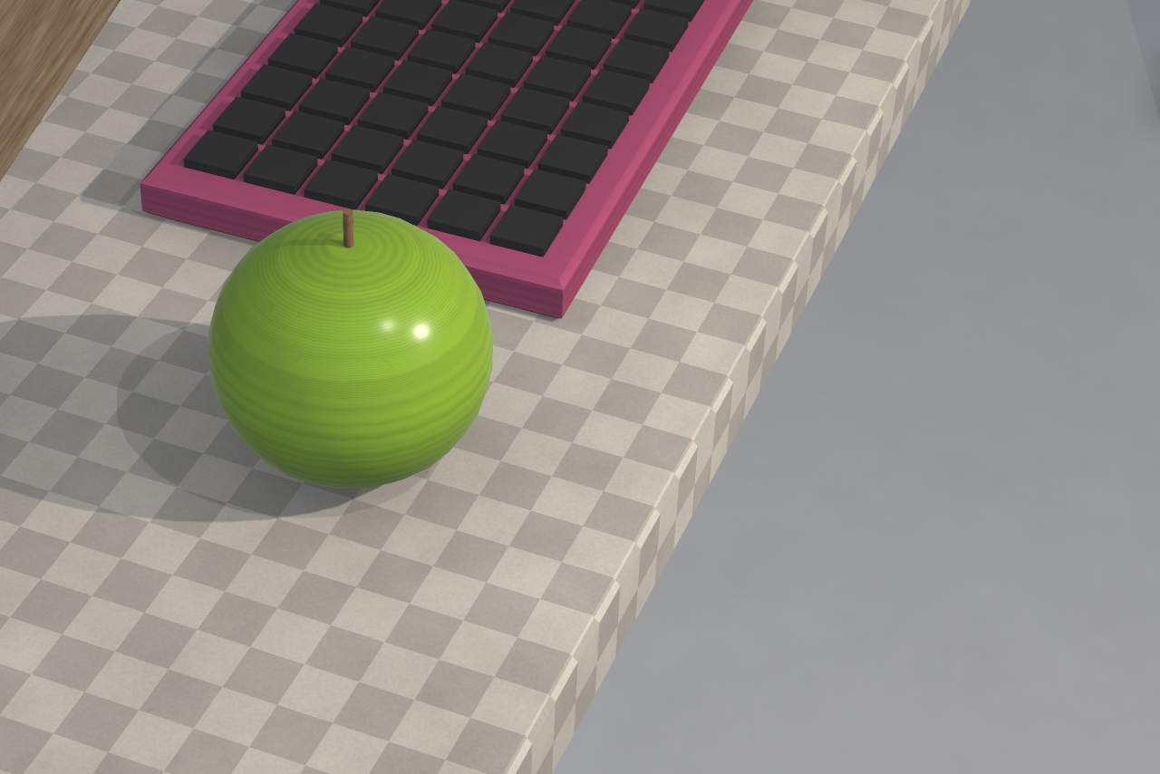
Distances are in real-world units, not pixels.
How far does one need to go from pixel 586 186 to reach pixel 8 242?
0.547ft

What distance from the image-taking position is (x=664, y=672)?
1.625m

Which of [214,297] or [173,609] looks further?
[214,297]

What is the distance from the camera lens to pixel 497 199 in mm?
755

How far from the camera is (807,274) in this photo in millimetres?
780

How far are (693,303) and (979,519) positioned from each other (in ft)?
3.374

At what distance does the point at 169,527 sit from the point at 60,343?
82 millimetres

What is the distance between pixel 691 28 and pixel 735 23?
2.5cm

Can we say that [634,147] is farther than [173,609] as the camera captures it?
Yes

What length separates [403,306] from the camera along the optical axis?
0.642m

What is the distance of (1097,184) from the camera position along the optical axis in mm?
2041

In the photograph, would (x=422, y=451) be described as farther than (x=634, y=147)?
No

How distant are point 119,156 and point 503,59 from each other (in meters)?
0.120

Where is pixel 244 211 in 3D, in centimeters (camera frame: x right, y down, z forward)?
(-9.6, -5.0, 75.2)

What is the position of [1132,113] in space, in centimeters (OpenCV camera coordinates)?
(44.4, -21.9, 211.8)

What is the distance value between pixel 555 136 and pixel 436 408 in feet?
0.518

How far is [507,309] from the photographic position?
74.1cm

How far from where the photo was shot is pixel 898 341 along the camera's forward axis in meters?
1.883

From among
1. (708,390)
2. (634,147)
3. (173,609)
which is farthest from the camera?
(634,147)

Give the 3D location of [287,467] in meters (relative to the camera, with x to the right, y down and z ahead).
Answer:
(-0.073, 0.020, 0.658)

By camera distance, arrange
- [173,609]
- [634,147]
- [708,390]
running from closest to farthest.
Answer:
[173,609], [708,390], [634,147]

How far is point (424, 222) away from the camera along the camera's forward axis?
747mm

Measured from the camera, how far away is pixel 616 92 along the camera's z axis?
31.33 inches
